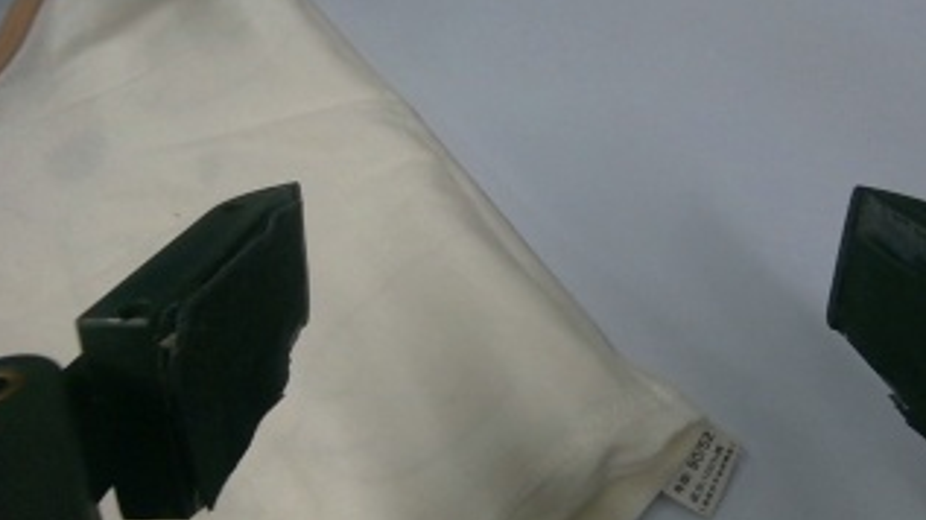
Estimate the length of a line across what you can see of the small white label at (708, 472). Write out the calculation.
Physical size ≈ 1.0 cm
Opposite edges: (688, 460), (727, 484)
Size in the image = √((727 - 688)² + (484 - 460)²) = 46 px
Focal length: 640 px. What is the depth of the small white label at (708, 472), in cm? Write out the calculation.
Depth = focal length · physical size / size in the image = 640 · 1.0 / 46 = 13.9 cm
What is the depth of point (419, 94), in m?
0.230
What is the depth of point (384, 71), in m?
0.239
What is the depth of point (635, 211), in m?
0.194
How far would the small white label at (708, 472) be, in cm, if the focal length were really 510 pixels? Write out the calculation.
Depth = focal length · physical size / size in the image = 510 · 1.0 / 46 = 11.1 cm
